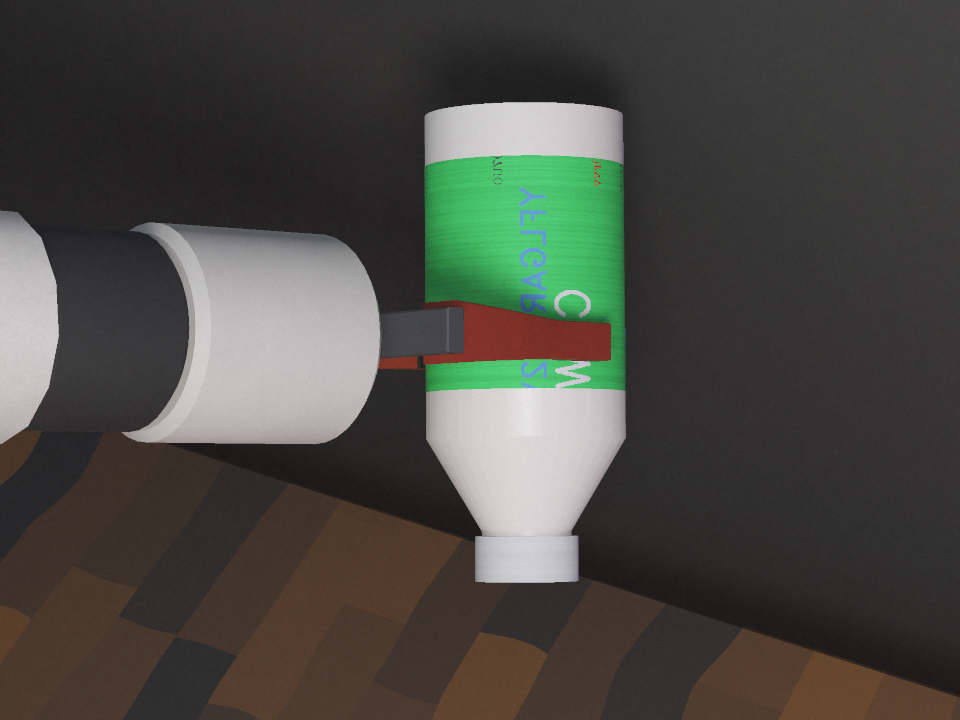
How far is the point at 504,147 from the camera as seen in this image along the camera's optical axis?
78.5 cm

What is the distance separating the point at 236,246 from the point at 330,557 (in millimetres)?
324

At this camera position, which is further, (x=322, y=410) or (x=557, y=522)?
(x=557, y=522)

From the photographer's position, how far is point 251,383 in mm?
715

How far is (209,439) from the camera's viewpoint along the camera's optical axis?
72.9 cm

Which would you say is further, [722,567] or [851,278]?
[722,567]

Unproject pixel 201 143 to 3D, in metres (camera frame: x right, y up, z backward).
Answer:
(-0.101, 0.078, -1.009)

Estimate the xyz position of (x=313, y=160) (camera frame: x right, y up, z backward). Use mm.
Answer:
(-58, 70, -978)

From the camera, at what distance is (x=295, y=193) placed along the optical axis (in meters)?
1.001

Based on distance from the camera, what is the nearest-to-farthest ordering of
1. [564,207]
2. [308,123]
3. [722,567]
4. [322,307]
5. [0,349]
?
[0,349] < [322,307] < [564,207] < [308,123] < [722,567]

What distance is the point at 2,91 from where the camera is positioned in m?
1.055

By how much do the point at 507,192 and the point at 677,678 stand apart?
0.784ft

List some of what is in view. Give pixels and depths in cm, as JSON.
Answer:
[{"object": "bottle", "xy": [540, 257], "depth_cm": 78.3}]

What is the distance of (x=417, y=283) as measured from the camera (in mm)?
1006

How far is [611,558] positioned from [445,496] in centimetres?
7.7

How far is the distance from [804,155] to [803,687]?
203 mm

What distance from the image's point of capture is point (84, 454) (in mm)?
1097

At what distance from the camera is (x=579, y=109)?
789 mm
